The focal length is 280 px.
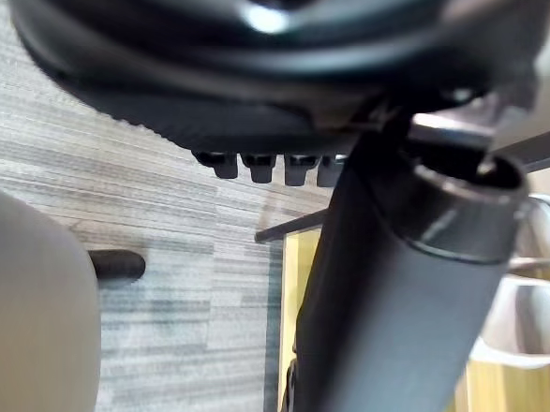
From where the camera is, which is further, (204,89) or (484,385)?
(484,385)

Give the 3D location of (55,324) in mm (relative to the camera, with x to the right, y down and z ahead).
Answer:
(-141, 76, 179)

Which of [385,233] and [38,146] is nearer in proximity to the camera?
[385,233]

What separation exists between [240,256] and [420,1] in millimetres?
633

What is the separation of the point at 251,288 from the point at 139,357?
25.4cm

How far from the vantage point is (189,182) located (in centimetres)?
61.5

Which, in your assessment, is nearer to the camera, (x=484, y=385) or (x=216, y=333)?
(x=484, y=385)

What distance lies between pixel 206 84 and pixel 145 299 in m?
0.582

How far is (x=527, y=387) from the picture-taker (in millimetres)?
312

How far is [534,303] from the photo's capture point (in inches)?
10.76

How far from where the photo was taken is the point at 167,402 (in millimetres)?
517

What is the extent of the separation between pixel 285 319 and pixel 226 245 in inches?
8.21

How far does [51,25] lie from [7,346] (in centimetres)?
17.2

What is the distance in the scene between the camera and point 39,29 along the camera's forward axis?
46 millimetres

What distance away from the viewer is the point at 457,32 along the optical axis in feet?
0.111

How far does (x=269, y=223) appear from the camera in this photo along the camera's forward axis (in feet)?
2.286

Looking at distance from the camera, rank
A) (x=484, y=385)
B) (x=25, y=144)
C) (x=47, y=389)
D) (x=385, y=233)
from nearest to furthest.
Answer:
(x=385, y=233) < (x=47, y=389) < (x=484, y=385) < (x=25, y=144)

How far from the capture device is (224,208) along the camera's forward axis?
0.645 meters

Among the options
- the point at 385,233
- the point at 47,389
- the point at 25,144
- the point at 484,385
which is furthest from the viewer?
the point at 25,144

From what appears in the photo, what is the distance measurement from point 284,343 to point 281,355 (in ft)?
0.090

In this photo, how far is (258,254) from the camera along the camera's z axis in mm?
667

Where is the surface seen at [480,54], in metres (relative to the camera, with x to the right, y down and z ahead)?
(0.026, -0.019, 0.036)

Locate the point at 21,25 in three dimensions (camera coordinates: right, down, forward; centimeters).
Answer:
(-4.2, -3.0, 4.9)
